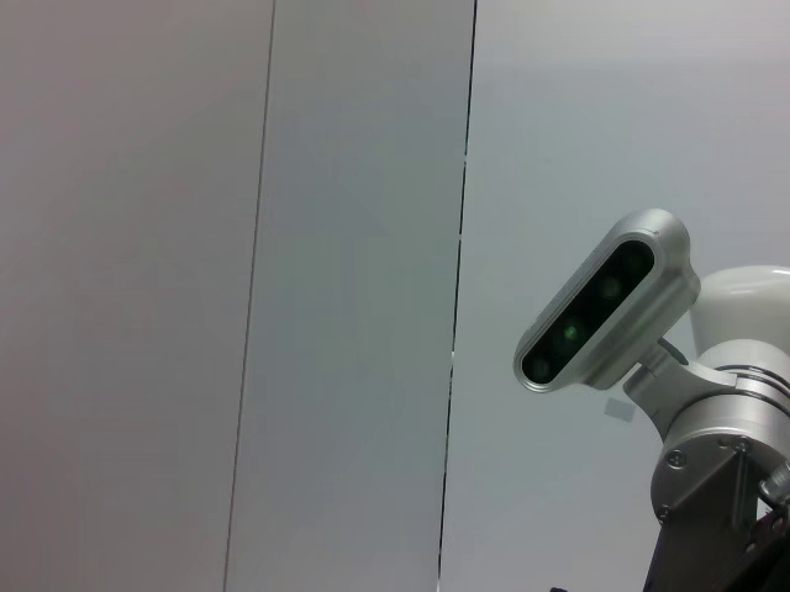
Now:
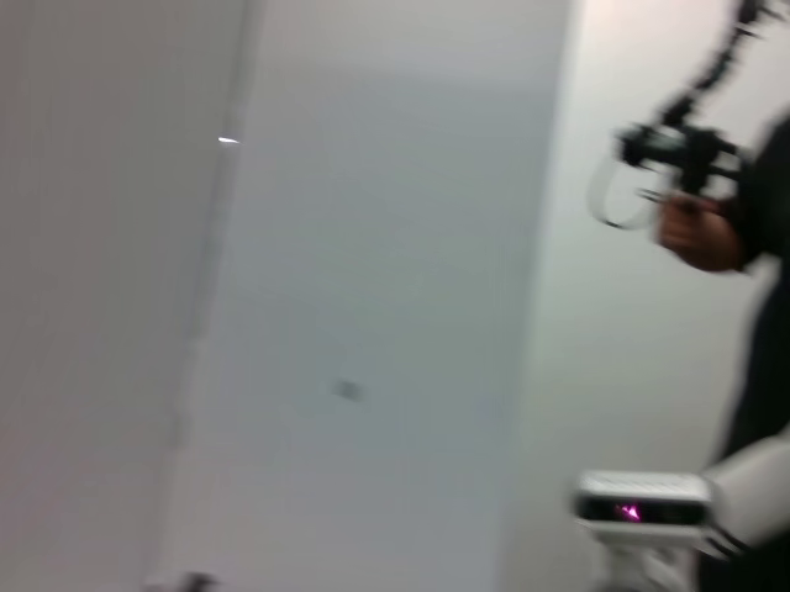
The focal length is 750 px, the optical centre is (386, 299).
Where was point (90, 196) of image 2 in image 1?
[351, 226]
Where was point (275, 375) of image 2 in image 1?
[532, 396]
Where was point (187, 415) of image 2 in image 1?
[445, 438]
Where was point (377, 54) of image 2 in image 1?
[619, 51]
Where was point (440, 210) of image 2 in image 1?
[705, 207]
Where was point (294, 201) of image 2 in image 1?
[539, 215]
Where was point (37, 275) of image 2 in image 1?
[311, 304]
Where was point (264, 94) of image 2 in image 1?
[501, 110]
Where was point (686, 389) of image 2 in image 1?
out of view
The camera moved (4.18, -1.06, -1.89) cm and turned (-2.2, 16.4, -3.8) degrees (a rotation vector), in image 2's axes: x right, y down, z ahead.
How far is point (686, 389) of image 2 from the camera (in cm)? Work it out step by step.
In image 1: out of view, so can't triangulate
Depth by eye ≈ 185.5 cm
